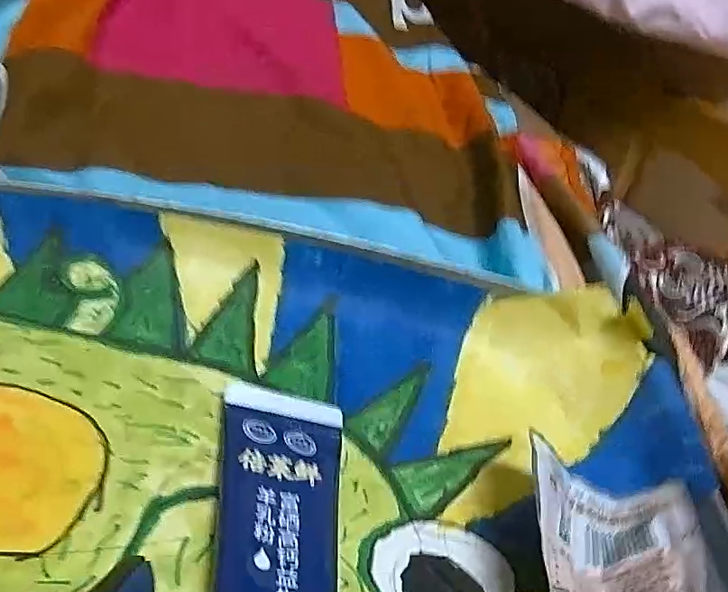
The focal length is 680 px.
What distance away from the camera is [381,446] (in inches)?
9.72

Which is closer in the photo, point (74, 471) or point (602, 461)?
point (74, 471)

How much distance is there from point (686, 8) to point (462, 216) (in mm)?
304

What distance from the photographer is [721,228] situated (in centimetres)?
50.7

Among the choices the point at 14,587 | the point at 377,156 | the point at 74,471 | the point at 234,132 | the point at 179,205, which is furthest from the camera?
the point at 377,156

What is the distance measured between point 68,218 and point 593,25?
23.06 inches

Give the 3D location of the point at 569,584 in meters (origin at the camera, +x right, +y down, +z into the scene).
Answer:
(0.073, 0.096, 0.207)

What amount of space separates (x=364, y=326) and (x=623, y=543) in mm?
141

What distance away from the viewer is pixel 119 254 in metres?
0.263

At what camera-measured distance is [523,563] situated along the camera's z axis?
221 millimetres

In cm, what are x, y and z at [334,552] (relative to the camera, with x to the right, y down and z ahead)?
(-0.8, 7.9, 19.6)

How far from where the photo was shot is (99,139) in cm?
29.4

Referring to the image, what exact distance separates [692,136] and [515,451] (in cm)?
41.2

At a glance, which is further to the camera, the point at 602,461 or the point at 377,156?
the point at 377,156

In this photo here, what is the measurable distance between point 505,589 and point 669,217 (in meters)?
0.458

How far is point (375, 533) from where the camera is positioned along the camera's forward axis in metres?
0.214

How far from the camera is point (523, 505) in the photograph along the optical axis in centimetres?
24.5

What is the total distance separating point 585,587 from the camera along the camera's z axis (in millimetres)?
211

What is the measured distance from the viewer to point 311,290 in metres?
0.288

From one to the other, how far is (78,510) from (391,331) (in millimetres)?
156

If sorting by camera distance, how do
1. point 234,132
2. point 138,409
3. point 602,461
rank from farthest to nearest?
point 234,132, point 602,461, point 138,409

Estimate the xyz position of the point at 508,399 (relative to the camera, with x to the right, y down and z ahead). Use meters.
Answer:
(0.065, 0.044, 0.291)

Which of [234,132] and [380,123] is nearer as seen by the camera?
[234,132]
